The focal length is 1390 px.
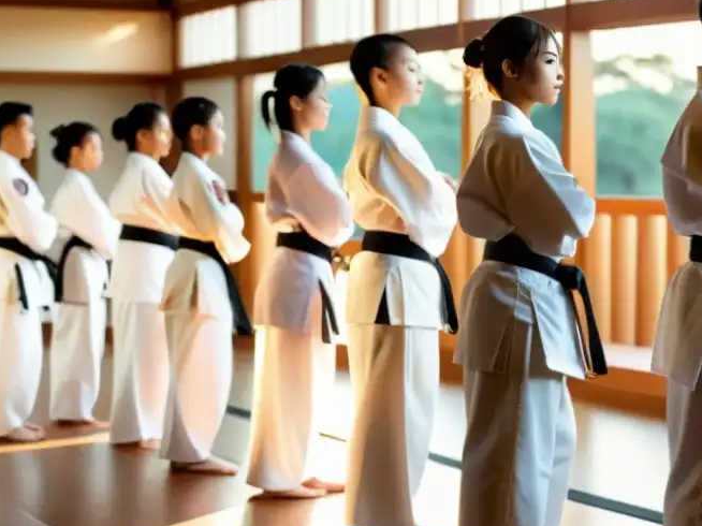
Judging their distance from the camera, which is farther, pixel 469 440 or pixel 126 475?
pixel 126 475

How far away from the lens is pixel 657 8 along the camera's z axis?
20.5 ft

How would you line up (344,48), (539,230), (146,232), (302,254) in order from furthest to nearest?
(344,48), (146,232), (302,254), (539,230)

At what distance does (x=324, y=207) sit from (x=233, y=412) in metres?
2.26

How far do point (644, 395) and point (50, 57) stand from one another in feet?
18.1

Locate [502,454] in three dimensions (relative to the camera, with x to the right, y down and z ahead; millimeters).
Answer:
(352, 444, 3219)

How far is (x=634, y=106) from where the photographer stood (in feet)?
30.5

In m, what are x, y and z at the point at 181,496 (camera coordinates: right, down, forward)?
(-0.57, 0.78, 4.66)

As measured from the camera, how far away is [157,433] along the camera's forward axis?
5.76 metres

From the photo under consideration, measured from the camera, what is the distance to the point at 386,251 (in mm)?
4050

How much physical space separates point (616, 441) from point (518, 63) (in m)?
2.62

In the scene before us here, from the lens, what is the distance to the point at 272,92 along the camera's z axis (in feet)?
15.4

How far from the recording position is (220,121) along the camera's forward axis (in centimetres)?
520

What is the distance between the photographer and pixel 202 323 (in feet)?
16.9

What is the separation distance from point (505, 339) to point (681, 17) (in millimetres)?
3398

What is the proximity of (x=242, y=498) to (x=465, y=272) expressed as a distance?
11.6ft

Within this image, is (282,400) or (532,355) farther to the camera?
(282,400)

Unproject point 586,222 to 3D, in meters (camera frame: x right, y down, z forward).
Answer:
(0.54, -0.09, 3.17)

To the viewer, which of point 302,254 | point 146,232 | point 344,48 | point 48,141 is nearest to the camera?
point 302,254

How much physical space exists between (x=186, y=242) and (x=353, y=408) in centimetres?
132

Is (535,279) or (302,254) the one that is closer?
(535,279)

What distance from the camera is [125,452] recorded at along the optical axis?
5570 millimetres

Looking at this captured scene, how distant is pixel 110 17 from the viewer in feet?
33.8
